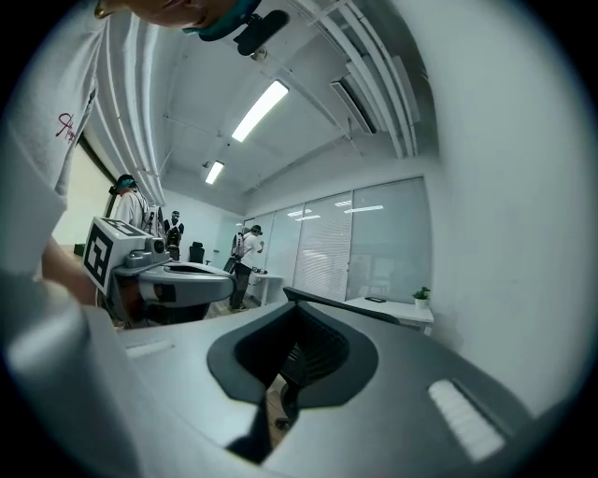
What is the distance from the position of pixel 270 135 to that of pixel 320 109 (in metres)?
1.17

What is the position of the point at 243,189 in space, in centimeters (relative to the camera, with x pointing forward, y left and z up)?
(498.0, 214.2, 175.3)

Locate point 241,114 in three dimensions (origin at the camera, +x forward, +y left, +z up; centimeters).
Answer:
(193.1, 103.8, 216.6)

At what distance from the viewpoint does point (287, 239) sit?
3.22m

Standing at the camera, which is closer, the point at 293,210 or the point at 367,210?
the point at 367,210

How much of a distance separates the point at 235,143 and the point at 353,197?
2.88 meters

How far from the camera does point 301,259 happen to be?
2779 millimetres

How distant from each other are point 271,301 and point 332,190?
276.3cm

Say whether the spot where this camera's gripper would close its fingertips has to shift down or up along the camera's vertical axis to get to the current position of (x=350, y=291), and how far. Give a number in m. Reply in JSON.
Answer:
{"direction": "down", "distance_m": 0.772}

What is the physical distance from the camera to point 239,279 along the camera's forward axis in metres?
2.53

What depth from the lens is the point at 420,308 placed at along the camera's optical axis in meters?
1.07

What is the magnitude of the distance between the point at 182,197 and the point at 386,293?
566.0 cm

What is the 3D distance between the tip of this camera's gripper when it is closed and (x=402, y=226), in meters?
2.09

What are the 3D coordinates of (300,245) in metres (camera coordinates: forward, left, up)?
(2.894, -0.006, -0.182)

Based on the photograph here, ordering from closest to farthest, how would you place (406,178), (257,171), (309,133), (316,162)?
(406,178) → (309,133) → (316,162) → (257,171)

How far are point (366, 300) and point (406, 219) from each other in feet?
3.88

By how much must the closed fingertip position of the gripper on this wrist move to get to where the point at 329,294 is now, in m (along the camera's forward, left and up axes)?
(2.072, -0.484, -0.899)

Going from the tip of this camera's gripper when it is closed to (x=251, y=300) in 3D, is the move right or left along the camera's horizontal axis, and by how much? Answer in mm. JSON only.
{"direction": "left", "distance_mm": 1180}

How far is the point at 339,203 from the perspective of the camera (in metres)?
2.46

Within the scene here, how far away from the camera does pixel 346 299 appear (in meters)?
1.97

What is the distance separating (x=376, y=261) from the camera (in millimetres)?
1809

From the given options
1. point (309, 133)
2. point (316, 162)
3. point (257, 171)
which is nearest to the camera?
point (309, 133)

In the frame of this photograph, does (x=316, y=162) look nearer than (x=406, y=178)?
No

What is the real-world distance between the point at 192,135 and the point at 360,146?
3649mm

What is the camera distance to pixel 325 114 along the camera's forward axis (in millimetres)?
1962

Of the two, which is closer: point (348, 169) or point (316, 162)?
point (348, 169)

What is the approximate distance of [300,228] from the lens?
3.01 metres
